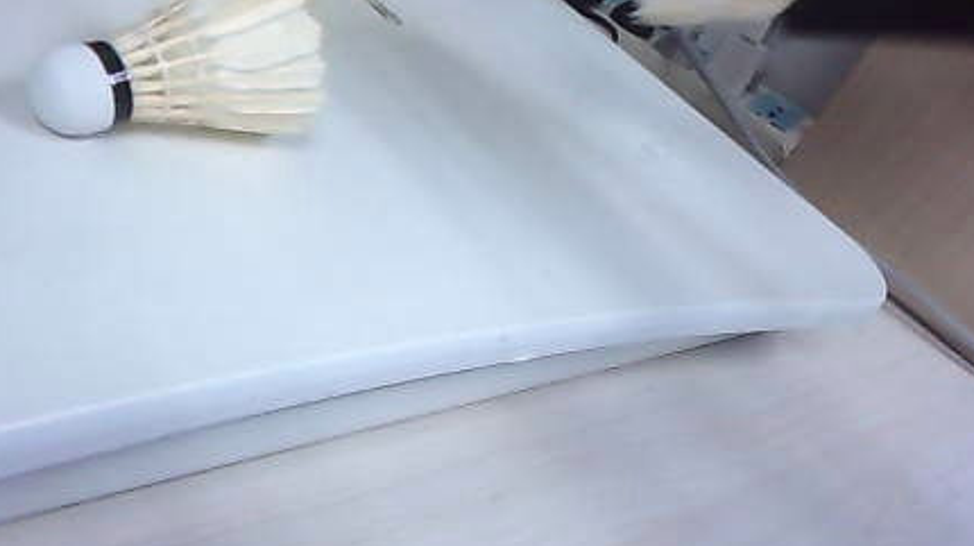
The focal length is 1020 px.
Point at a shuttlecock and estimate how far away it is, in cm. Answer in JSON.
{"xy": [229, 60], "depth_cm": 32.4}
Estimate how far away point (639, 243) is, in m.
0.440
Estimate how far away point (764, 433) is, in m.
0.478
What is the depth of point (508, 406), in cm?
40.7
